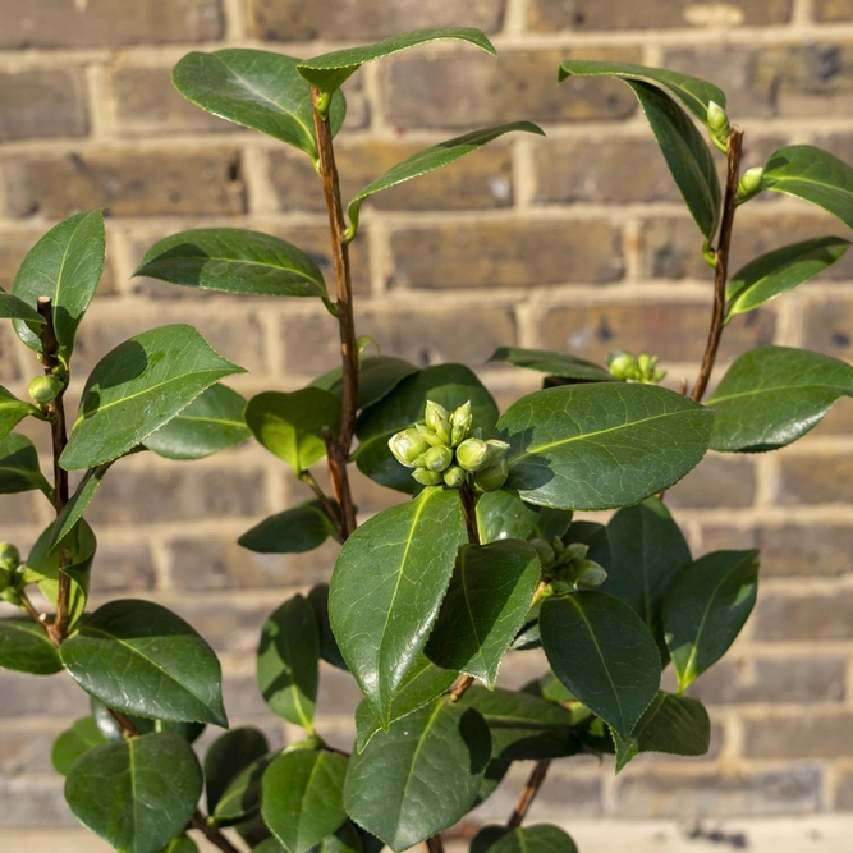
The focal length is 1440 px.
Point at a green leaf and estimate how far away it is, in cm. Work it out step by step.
Pixel: (393, 590)
Endpoints: (362, 692), (429, 487)
Size in the image = sqrt((429 - 362)^2 + (692 - 487)^2) = 216 px
Actual size: about 8.1 cm
Distance from the camera = focal length * actual size / size in the image = 1440 * 8.1 / 216 = 54.0 cm
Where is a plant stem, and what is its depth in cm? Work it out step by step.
Pixel: (345, 320)
Endpoints: (315, 90), (349, 531)
Size in the image = sqrt((349 - 315)^2 + (531 - 90)^2) = 442 px
Actual size: about 19.6 cm
Distance from the camera = focal length * actual size / size in the image = 1440 * 19.6 / 442 = 63.9 cm
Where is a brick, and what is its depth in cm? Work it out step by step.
Pixel: (499, 90)
Endpoints: (384, 87), (629, 90)
Size in the image = sqrt((629 - 384)^2 + (90 - 87)^2) = 245 px
Actual size: about 20.8 cm
Distance from the camera = focal length * actual size / size in the image = 1440 * 20.8 / 245 = 122.3 cm
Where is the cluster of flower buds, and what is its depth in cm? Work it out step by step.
Pixel: (450, 450)
Endpoints: (393, 435), (508, 469)
Size in the image = sqrt((508 - 393)^2 + (469 - 435)^2) = 120 px
Actual size: about 4.7 cm
Distance from the camera = focal length * actual size / size in the image = 1440 * 4.7 / 120 = 56.4 cm
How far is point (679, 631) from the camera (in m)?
0.70
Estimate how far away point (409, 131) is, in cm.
123.3
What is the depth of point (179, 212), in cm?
126.7
